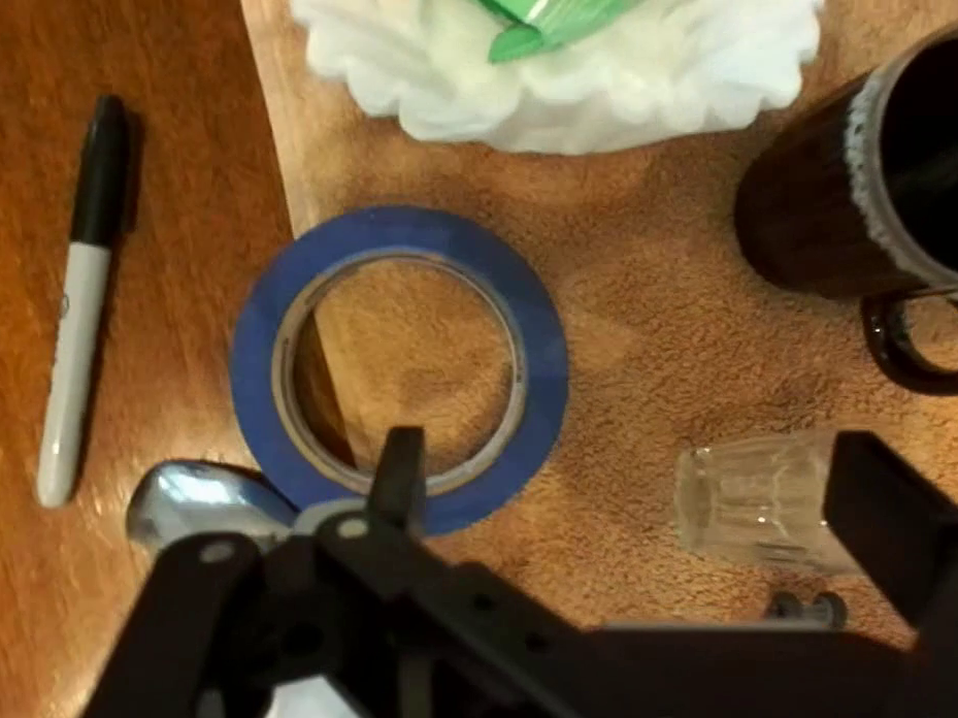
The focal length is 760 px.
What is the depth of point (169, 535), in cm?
25.2
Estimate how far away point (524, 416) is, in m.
0.245
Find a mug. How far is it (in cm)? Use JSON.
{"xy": [836, 227], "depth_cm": 22.0}
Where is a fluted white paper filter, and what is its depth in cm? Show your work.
Position in the image: (568, 103)
Edges: (323, 77), (801, 77)
Size in the image = 801 - 323 = 478 px
Actual size ≈ 14.2 cm
Distance from the camera = focal length · actual size / size in the image = 760 · 14.2 / 478 = 22.6 cm
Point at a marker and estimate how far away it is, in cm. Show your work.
Position in the image: (81, 311)
Edges: (57, 507), (114, 96)
Size in the image = √((114 - 57)² + (507 - 96)²) = 415 px
Actual size ≈ 13.5 cm
Distance from the camera = focal length · actual size / size in the image = 760 · 13.5 / 415 = 24.7 cm
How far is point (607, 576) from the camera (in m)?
0.272
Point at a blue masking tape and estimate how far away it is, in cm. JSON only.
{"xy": [547, 362], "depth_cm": 24.6}
